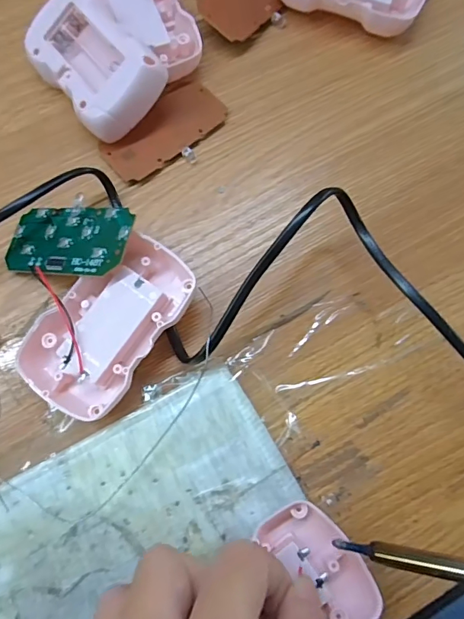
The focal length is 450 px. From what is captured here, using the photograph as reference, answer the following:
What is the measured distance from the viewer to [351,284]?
0.803 ft

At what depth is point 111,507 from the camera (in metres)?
0.20

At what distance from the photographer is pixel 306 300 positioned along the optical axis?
9.42 inches

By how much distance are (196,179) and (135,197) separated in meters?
0.04

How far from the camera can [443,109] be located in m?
0.28

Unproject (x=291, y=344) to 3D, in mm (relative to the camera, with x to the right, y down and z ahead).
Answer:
(30, 18, 233)

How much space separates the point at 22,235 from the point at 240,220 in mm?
118

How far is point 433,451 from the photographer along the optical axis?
0.727ft

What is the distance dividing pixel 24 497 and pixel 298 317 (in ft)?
0.51

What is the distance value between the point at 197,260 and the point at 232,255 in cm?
1.9

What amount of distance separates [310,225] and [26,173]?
0.526 feet

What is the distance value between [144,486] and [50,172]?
17.4 cm

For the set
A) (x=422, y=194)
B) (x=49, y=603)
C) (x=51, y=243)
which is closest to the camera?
(x=49, y=603)

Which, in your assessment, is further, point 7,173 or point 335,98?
point 335,98

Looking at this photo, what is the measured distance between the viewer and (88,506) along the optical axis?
204 mm

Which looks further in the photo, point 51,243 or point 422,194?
point 422,194

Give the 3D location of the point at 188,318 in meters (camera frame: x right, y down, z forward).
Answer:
(-0.023, 0.005, 0.232)

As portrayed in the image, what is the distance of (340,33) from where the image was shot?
0.926 feet

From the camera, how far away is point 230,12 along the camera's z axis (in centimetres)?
27.3

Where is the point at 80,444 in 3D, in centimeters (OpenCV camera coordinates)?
(-7.2, 6.4, 21.2)

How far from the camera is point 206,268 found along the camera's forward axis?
0.797 feet

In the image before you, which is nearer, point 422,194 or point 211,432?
point 211,432

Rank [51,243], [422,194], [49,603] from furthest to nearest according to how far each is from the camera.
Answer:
[422,194]
[51,243]
[49,603]
